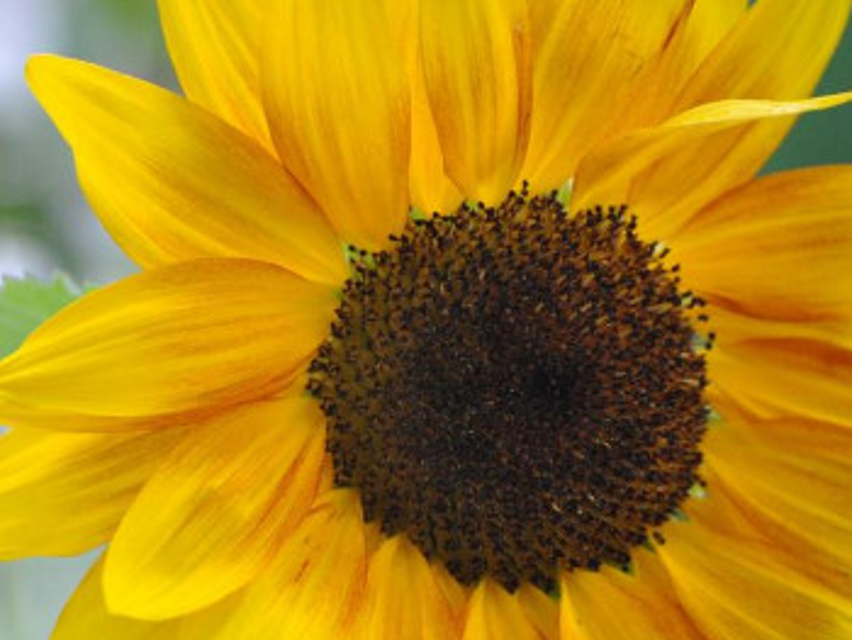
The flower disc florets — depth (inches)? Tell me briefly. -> Approximately 14 in.
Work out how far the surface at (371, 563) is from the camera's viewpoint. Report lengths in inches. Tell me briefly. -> Maybe 14 in.
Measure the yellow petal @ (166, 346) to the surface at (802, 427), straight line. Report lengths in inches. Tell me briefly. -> Best guess: 4 in.
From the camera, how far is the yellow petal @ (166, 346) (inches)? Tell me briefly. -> Somewhere near 13 in.
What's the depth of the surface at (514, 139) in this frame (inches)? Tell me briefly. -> It's about 14 in away.
